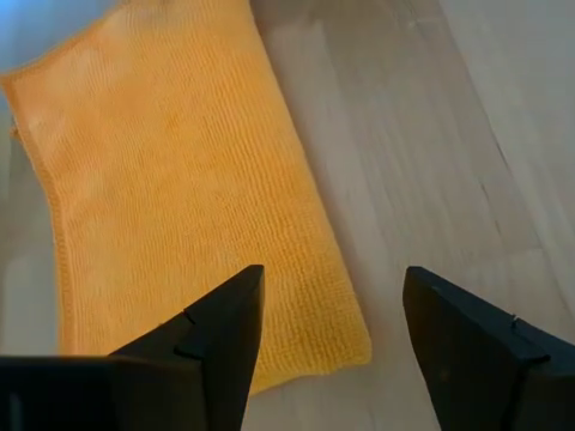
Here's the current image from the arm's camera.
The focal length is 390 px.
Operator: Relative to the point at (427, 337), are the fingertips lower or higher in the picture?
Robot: Higher
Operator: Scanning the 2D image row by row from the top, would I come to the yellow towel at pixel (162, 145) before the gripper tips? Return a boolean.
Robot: True
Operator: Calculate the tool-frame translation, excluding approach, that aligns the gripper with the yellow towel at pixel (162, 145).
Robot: Left by 7.7 centimetres; up by 2.5 centimetres
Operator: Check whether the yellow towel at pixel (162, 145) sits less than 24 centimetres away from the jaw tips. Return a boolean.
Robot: True
